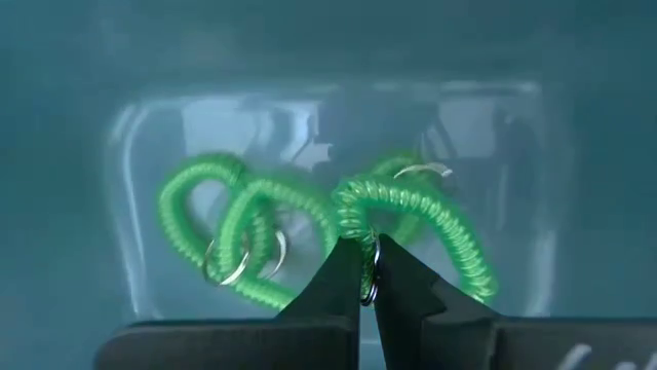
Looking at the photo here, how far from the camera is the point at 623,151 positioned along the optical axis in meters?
0.102

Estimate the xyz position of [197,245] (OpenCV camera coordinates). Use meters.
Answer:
(-0.054, 0.023, 0.133)

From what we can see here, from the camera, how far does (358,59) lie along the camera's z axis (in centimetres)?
11.7

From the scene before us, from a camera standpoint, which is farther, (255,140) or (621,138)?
(255,140)

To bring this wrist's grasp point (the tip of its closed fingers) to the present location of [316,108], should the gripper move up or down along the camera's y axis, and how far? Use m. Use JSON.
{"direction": "up", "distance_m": 0.049}

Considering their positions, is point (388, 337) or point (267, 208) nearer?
point (388, 337)

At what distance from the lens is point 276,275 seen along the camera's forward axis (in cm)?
13.9

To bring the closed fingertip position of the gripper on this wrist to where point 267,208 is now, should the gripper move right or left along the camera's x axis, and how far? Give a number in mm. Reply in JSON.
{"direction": "left", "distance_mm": 35}

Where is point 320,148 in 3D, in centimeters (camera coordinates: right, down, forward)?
(-0.4, -1.5, 13.0)

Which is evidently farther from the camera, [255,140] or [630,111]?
[255,140]

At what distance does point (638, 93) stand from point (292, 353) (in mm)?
114

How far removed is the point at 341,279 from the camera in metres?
0.074

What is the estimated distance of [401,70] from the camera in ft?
0.392

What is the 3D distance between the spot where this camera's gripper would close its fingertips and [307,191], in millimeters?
29

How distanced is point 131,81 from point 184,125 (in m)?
0.023

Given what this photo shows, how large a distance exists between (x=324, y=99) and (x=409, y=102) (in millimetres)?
32

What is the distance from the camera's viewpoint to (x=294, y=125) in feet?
0.424

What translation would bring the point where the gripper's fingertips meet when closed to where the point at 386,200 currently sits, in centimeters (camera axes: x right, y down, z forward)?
(0.5, -1.5, -1.6)

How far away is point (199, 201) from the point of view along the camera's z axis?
137 mm

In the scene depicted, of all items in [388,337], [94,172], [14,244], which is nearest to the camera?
[388,337]

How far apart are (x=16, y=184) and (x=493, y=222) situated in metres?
0.166

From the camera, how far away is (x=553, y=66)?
0.350 feet

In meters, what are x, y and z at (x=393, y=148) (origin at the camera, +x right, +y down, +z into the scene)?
(0.024, -0.015, 0.128)

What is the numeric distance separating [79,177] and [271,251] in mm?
76

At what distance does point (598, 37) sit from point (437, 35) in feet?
0.145

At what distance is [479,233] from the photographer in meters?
0.134

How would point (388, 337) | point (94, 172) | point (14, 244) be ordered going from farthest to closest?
1. point (94, 172)
2. point (14, 244)
3. point (388, 337)
